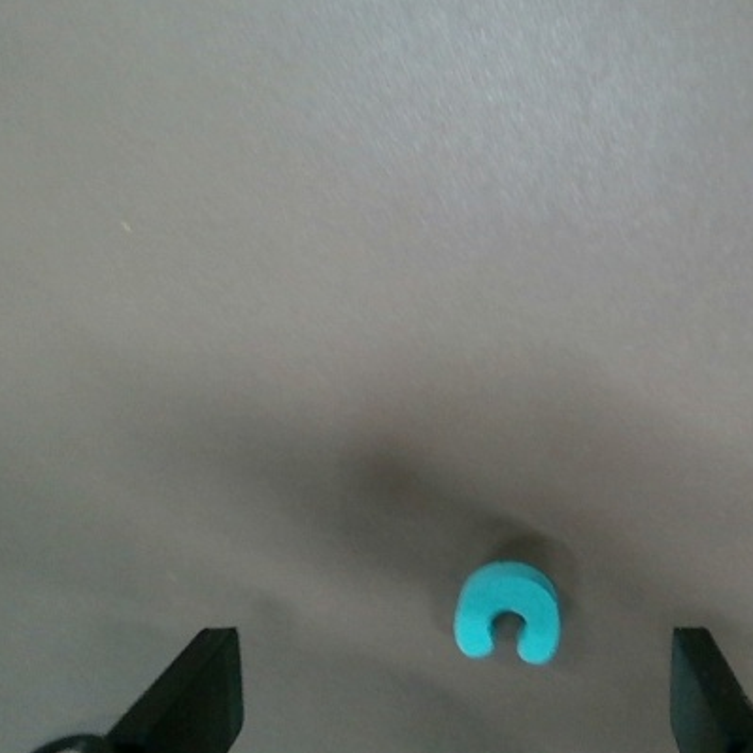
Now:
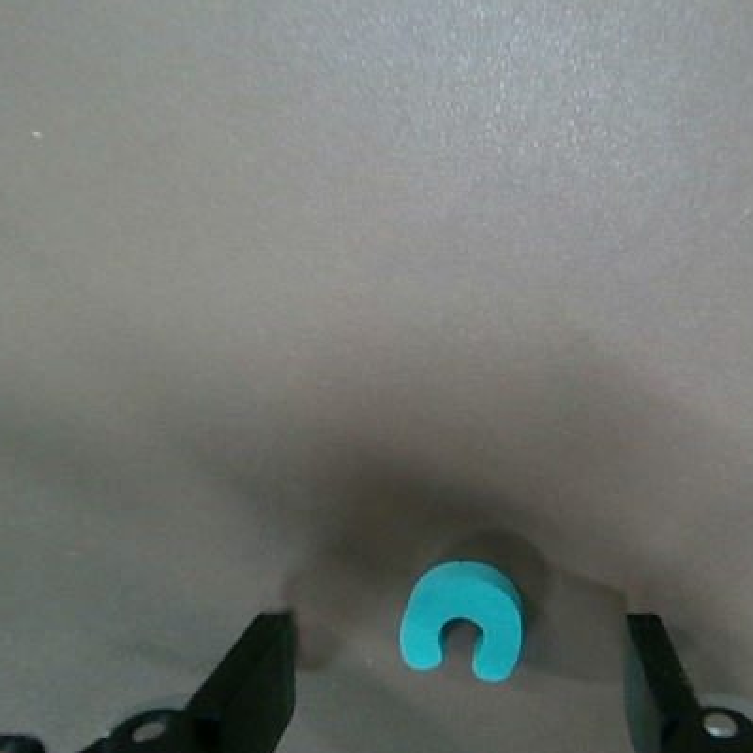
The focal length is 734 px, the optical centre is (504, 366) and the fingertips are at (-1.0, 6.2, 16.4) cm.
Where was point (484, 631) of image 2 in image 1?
[527, 621]
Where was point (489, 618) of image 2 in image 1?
[531, 609]
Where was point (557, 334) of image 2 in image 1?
[571, 363]
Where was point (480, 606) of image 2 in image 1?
[522, 600]
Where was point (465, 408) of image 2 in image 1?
[493, 429]
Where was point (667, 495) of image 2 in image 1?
[676, 495]
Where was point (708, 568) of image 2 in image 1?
[717, 558]
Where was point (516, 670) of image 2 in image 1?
[557, 655]
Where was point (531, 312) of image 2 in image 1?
[545, 344]
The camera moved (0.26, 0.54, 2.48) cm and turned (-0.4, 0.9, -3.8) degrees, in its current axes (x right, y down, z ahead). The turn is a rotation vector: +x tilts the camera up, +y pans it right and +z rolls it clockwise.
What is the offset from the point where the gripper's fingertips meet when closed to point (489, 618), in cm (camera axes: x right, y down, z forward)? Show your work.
In image 1: (531, 609)
Lens distortion: small
With the camera's turn undone = (531, 609) rotated by (0.4, -0.9, 3.8) degrees = (503, 604)
Shift in x = 503 − 489 = 14 px
Pixels from centre = 503 − 504 = -1 px
Depth = (focal length × move right − pixels from centre × move ahead) ÷ shift = (734 × 0.26 − (-1) × 2.48) ÷ 14 = (190.84 − (-2.48)) ÷ 14 = 193.32 ÷ 14 = 13.8 cm
Right of the camera = (x − centre x) × depth ÷ focal length = (489 − 504) × 13.8 ÷ 734 = -0.3 cm
Down from the camera = (y − centre y) × depth ÷ focal length = (618 − 366) × 13.8 ÷ 734 = 4.7 cm
From the fingertips = (right, down, depth) − fingertips = (-0.3, 4.7, 13.8) − (-1.0, 6.2, 16.4) = (0.7, -1.5, -2.6) cm
Would closing now pinch that exact spot? maybe
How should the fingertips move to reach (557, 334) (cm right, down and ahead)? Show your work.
In image 1: (571, 363)
Lens distortion: small
With the camera's turn undone = (571, 363) rotated by (0.4, -0.9, 3.8) degrees = (560, 362)
Shift in y = 362 − 334 = 28 px
Pixels from centre = 362 − 366 = -4 px
Depth = (focal length × move down − pixels from centre × move ahead) ÷ shift = (734 × 0.54 − (-4) × 2.48) ÷ 28 = (396.36 − (-9.92)) ÷ 28 = 406.28 ÷ 28 = 14.5 cm
Right of the camera = (x − centre x) × depth ÷ focal length = (557 − 504) × 14.5 ÷ 734 = 1.0 cm
Down from the camera = (y − centre y) × depth ÷ focal length = (334 − 366) × 14.5 ÷ 734 = -0.6 cm
From the fingertips = (right, down, depth) − fingertips = (1.0, -0.6, 14.5) − (-1.0, 6.2, 16.4) = (2.0, -6.8, -1.9) cm
Would closing now pinch that exact spot? no
